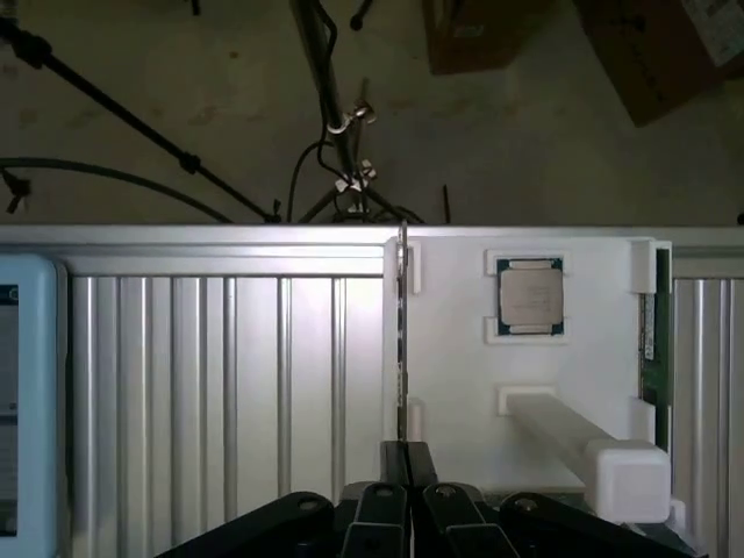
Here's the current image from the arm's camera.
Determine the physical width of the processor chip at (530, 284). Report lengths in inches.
1.7 in.
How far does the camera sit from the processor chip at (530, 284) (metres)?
0.309 m.
